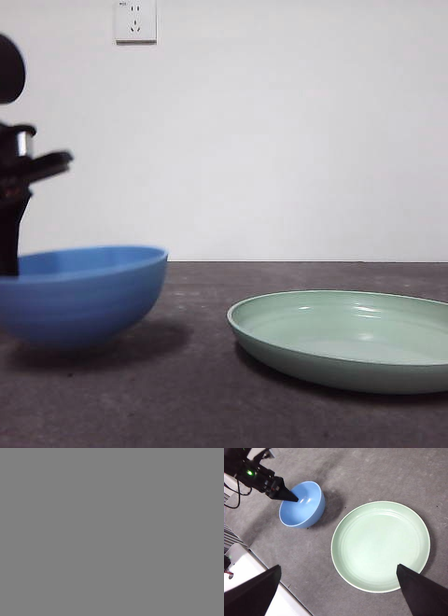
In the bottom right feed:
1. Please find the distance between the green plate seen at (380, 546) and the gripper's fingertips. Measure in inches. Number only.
9.1
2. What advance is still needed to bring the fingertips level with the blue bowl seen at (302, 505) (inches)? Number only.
14.0
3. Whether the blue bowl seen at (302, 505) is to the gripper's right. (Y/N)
N
